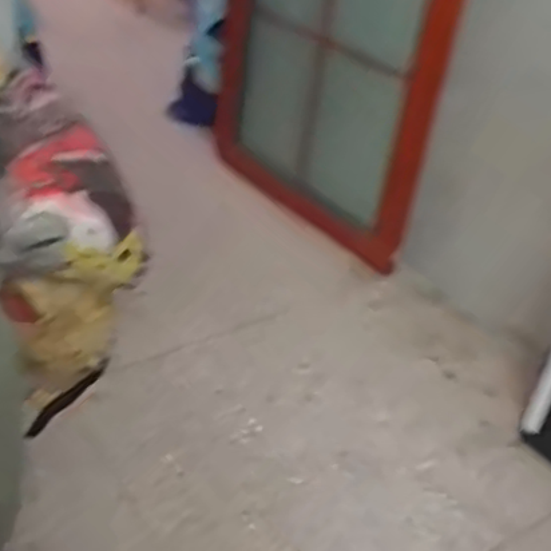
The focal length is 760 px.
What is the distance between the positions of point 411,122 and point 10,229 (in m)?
1.040

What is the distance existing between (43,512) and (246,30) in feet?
5.442

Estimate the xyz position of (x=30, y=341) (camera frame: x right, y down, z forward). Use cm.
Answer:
(-52.9, 14.3, 158.1)

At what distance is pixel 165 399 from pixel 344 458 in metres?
0.400

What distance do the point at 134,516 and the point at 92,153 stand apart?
0.712 meters

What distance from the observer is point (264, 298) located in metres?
2.026

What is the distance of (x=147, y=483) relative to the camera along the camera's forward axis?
1.476 m

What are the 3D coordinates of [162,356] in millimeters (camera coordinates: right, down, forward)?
(-269, 191, 1775)

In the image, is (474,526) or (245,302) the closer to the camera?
(474,526)

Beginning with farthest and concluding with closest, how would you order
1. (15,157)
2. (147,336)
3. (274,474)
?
(147,336) > (274,474) > (15,157)

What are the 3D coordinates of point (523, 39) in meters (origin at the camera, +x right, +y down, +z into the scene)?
(0.507, -0.490, 1.651)

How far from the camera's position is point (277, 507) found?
148.5 centimetres

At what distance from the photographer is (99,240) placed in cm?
139.8

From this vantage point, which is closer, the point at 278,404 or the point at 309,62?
the point at 278,404

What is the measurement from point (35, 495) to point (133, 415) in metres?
0.287

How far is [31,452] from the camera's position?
57.65 inches

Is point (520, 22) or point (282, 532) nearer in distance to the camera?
point (282, 532)

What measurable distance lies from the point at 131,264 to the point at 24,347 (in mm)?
322

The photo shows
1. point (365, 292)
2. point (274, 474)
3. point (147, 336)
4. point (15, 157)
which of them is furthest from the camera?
point (365, 292)

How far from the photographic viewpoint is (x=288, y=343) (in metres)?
1.879

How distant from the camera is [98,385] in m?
1.673

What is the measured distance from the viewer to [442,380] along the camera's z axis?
185.5cm

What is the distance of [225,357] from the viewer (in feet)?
5.912
